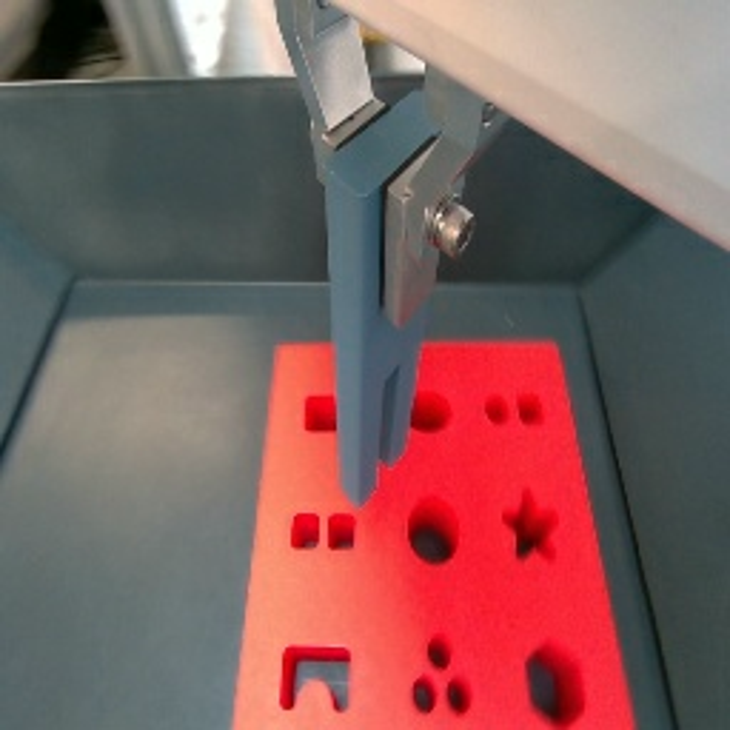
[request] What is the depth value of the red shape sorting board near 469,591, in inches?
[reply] 11
